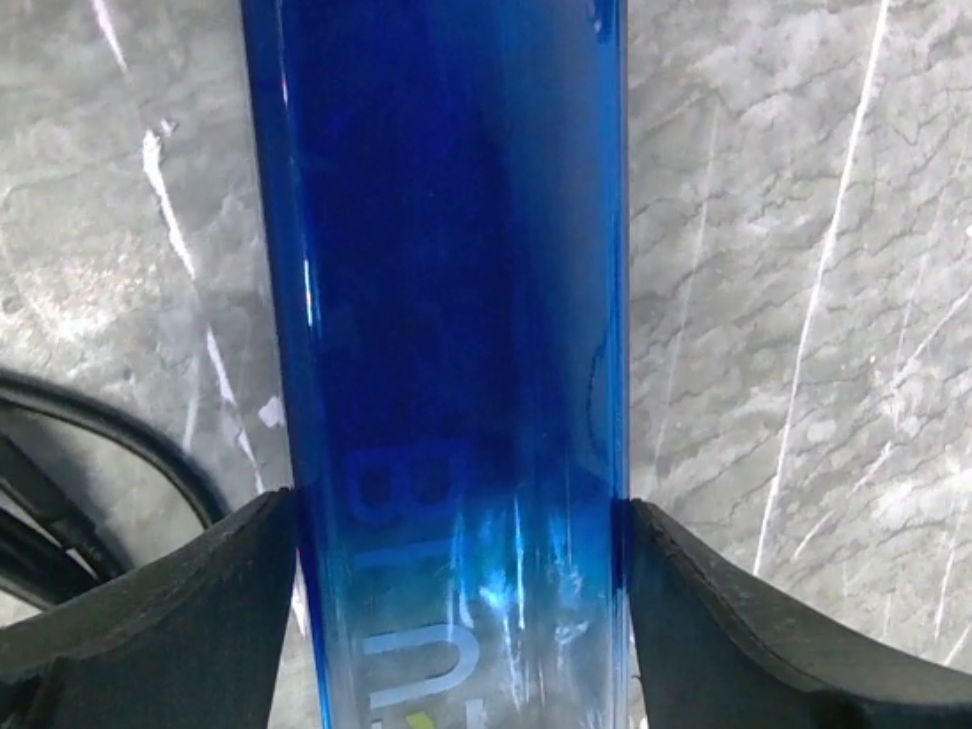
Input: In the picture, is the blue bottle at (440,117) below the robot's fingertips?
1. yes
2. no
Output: 2. no
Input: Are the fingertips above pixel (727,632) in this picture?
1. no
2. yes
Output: 2. yes
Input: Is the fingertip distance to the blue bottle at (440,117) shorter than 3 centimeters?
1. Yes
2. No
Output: 2. No
